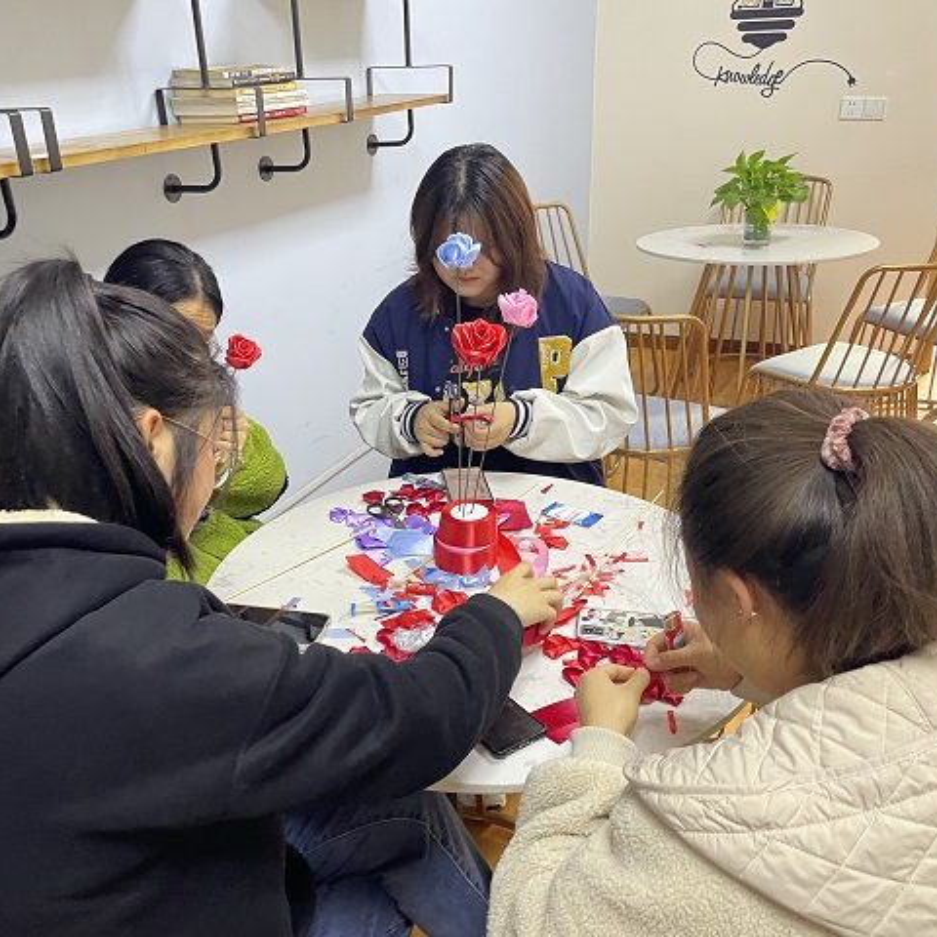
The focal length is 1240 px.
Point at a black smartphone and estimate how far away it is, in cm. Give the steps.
Position in the image: (285, 621)
Opposite edges: (229, 608), (323, 629)
Span in pixels = sqrt((323 - 229)^2 + (629 - 608)^2) = 96 px
Real span ≈ 12.1 cm
Depth = focal length * real span / span in pixels = 1240 * 12.1 / 96 = 156.3 cm
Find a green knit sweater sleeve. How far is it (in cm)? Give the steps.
Position in the image: (237, 506)
Opposite edges: (186, 578), (274, 446)
Span in pixels = sqrt((274 - 186)^2 + (578 - 446)^2) = 159 px
Real span ≈ 26.3 cm
Depth = focal length * real span / span in pixels = 1240 * 26.3 / 159 = 205.1 cm
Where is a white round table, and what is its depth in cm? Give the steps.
Position in the image: (334, 590)
Opposite edges: (229, 555), (736, 699)
Span in pixels = sqrt((736 - 229)^2 + (699 - 555)^2) = 527 px
Real span ≈ 72.3 cm
Depth = focal length * real span / span in pixels = 1240 * 72.3 / 527 = 170.1 cm
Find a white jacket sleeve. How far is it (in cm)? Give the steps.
Position in the image: (580, 407)
Opposite edges: (531, 457), (627, 354)
Span in pixels = sqrt((627 - 531)^2 + (457 - 354)^2) = 141 px
Real span ≈ 22.9 cm
Depth = focal length * real span / span in pixels = 1240 * 22.9 / 141 = 201.4 cm
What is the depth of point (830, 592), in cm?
112.0
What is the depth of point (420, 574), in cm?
168.0
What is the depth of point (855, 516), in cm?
110.0
